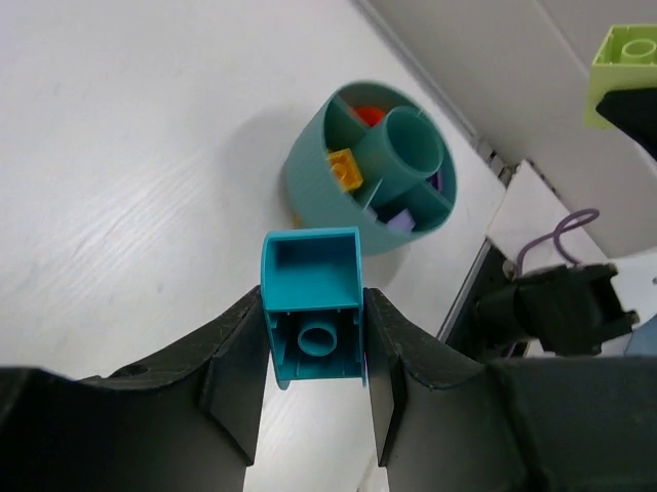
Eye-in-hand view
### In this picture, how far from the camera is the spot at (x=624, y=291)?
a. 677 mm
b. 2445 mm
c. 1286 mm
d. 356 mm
d.

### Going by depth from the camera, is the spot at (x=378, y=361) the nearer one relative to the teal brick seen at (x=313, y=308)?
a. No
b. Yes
b.

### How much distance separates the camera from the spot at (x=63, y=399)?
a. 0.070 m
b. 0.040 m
b.

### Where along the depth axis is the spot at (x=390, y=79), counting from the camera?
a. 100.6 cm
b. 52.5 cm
b.

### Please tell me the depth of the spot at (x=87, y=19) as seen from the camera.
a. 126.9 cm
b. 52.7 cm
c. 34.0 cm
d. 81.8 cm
c.

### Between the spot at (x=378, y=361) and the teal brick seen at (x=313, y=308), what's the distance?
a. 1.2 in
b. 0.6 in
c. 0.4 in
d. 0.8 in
a.

